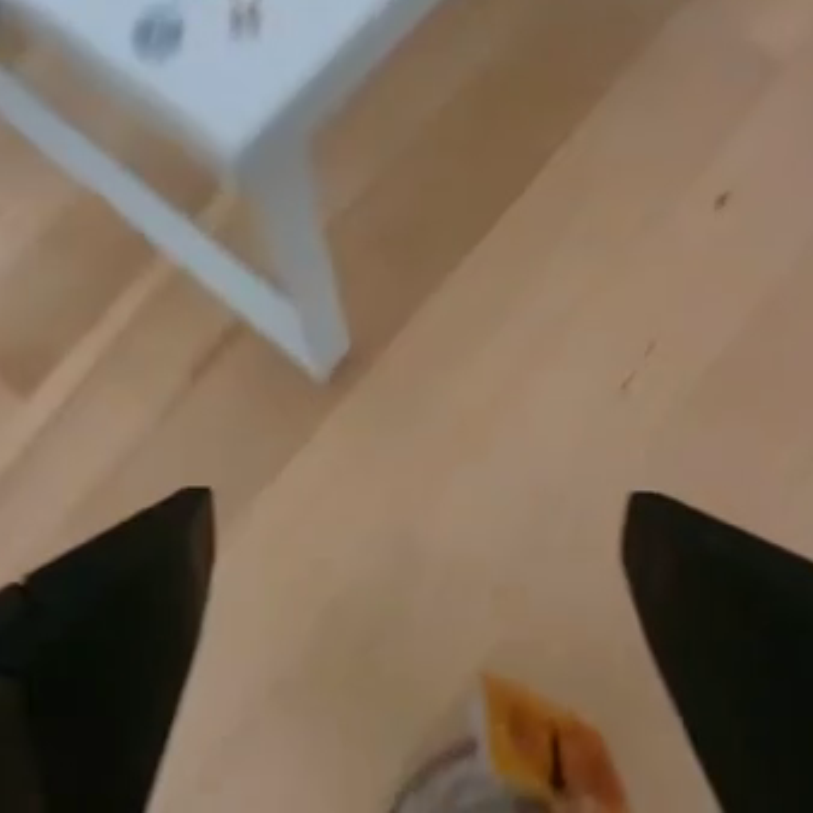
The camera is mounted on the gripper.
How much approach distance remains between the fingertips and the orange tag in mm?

55

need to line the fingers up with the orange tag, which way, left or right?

right

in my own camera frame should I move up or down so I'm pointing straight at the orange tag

down

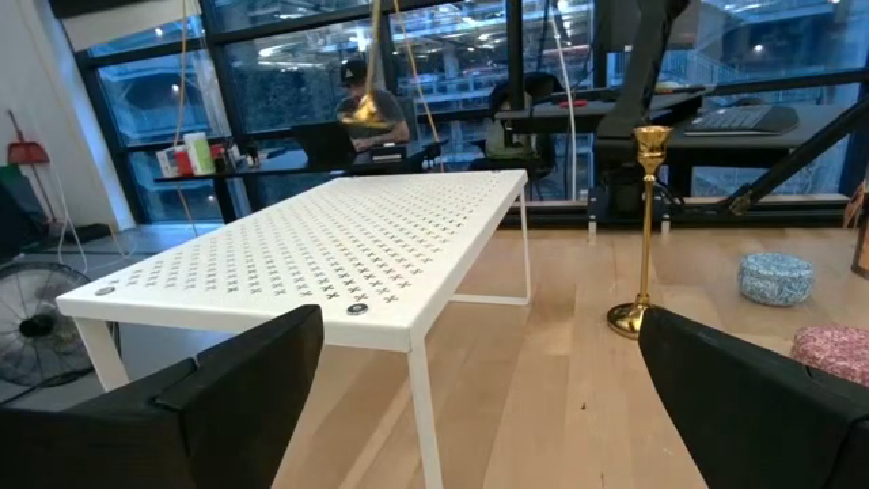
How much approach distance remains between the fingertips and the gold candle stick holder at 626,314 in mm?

307

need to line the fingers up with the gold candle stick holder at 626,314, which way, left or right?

right

